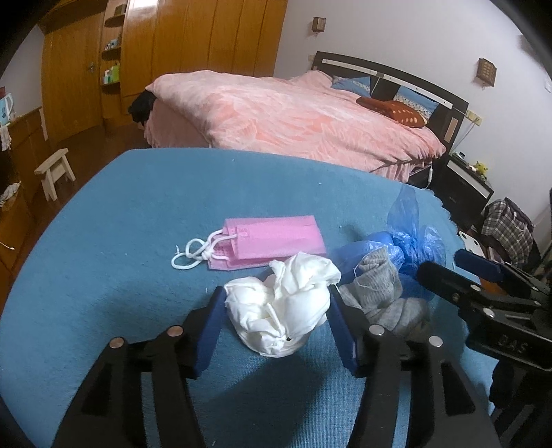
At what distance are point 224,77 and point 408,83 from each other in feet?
5.610

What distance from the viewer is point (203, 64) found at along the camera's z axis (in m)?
1.978

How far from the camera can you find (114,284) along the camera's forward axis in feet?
0.409

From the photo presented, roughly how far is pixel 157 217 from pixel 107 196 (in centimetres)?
9.4

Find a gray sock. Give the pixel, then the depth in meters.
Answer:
[383, 286], 0.118 meters

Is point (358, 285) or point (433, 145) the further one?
point (433, 145)

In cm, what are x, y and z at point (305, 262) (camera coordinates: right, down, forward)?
(1.6, 1.5, 11.6)

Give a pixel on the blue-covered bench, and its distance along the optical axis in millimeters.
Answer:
(138,224), 171 millimeters

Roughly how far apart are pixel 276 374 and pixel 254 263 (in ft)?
0.260

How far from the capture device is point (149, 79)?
1.690 m

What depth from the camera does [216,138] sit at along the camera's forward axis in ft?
1.275

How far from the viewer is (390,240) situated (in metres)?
0.151

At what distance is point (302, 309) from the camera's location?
96 millimetres

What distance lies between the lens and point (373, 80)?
1.617 m

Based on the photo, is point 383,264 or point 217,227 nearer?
point 383,264

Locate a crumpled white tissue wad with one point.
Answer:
[283,307]

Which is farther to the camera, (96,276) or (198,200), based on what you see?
(198,200)

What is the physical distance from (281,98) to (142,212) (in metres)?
0.482

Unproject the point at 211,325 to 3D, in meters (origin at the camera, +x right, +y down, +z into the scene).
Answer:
(-0.029, 0.041, 0.086)

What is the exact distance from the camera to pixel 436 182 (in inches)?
53.42

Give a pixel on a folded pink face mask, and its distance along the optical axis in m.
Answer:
[273, 241], 0.156 m
